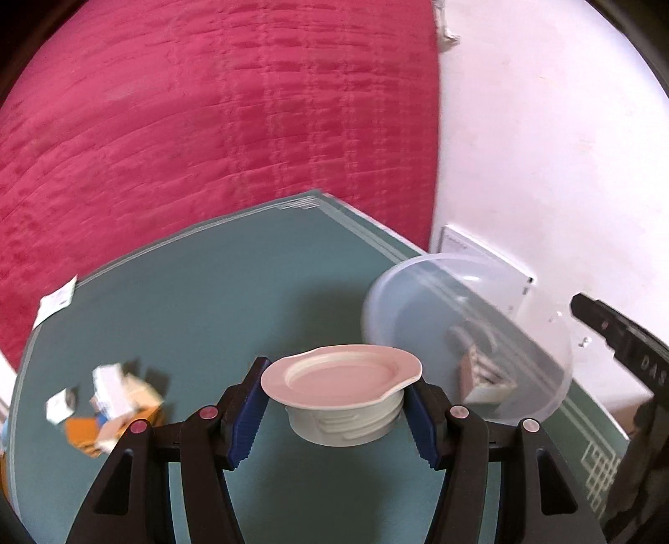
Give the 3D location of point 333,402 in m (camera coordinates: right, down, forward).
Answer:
(-0.001, 0.034, 0.077)

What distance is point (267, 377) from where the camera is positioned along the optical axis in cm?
9.4

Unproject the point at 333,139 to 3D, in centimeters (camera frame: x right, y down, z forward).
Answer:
(-1.0, -39.9, 58.3)

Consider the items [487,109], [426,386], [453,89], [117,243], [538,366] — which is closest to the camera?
[426,386]

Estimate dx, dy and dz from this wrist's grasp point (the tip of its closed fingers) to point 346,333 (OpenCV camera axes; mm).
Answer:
(10, 5, 128)

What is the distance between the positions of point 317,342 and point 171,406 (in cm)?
16.1

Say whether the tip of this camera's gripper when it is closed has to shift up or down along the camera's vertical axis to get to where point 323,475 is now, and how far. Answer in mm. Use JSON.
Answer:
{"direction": "down", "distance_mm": 96}

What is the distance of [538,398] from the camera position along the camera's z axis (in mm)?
175

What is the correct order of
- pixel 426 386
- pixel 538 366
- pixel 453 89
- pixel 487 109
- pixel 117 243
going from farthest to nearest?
pixel 453 89
pixel 487 109
pixel 117 243
pixel 538 366
pixel 426 386

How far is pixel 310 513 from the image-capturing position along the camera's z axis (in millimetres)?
131

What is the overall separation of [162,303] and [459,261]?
0.406 m

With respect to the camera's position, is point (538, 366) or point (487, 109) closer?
point (538, 366)

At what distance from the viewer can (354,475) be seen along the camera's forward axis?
0.504ft

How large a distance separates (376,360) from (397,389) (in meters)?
0.026

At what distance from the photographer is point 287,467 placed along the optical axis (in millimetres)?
159

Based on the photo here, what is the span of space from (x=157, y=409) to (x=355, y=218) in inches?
16.75

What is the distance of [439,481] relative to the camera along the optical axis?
0.142 m

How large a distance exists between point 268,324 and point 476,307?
0.791ft

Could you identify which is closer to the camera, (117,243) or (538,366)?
(538,366)

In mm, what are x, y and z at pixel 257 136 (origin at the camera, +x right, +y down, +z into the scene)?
(-181, -359, 490)

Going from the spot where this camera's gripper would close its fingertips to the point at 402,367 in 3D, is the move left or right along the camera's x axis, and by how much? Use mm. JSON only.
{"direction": "right", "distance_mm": 27}

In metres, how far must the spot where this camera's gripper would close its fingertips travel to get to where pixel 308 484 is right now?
0.105

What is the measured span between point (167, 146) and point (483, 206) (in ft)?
3.036

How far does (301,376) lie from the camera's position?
0.101 metres

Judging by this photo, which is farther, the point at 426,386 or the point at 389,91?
the point at 389,91

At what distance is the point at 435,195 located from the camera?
0.887 meters

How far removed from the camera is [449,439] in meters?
0.064
